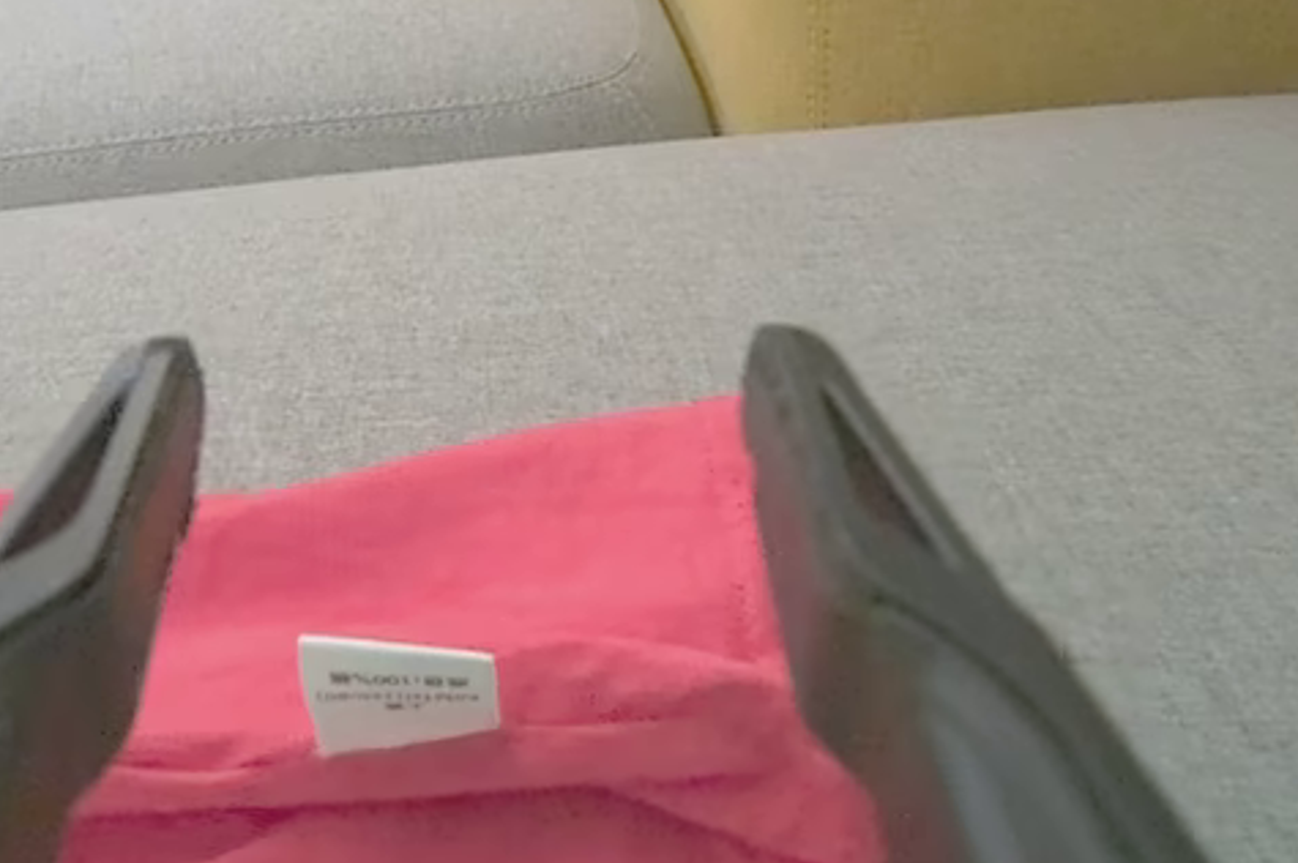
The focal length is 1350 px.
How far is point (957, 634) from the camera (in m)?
0.078
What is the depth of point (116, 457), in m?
0.093
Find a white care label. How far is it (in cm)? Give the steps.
Position in the image: (397, 697)
Edges: (305, 696), (495, 675)
Apparent span = √((495 - 305)² + (696 - 675)²) = 191 px
Real span ≈ 2.7 cm
Depth = focal length × real span / apparent span = 1350 × 2.7 / 191 = 19.1 cm
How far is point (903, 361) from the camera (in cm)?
31.2
